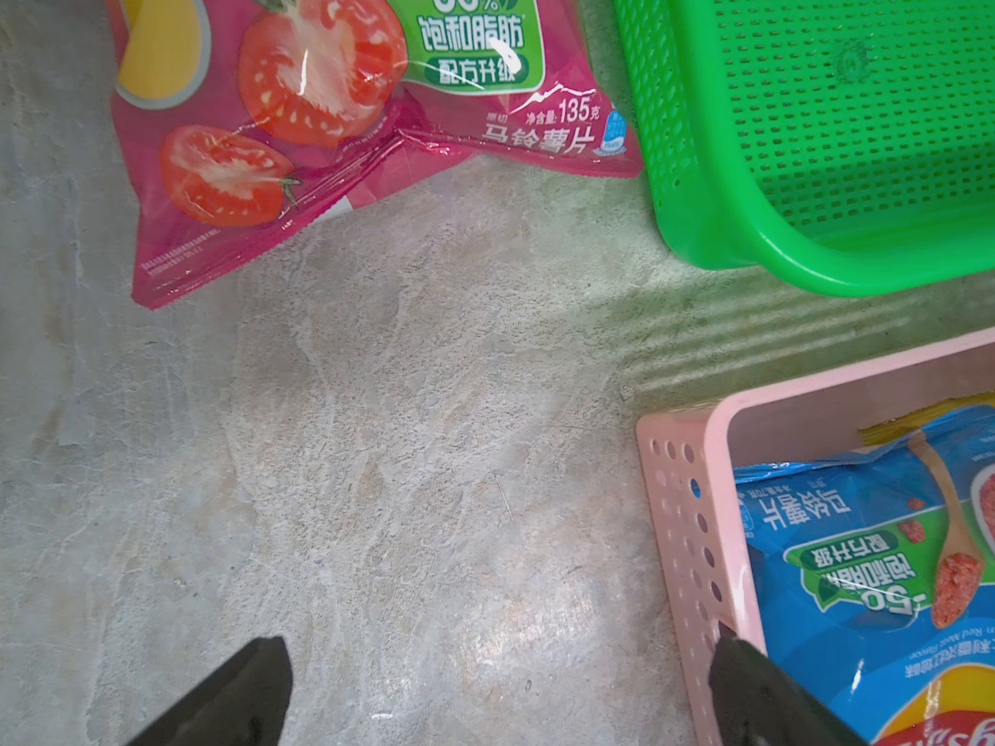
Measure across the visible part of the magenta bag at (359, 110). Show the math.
Physical size ≈ 16.3 cm
Edge pixels: (119, 137), (596, 84)
Size in the image = sqrt((596 - 119)^2 + (137 - 84)^2) = 480 px
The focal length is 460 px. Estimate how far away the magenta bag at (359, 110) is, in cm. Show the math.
Depth = focal length * physical size / size in the image = 460 * 16.3 / 480 = 15.6 cm
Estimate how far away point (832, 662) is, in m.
0.186
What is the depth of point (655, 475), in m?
0.238
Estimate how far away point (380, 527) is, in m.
0.226
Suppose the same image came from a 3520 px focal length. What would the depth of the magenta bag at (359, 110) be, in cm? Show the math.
Depth = focal length * physical size / size in the image = 3520 * 16.3 / 480 = 119.5 cm
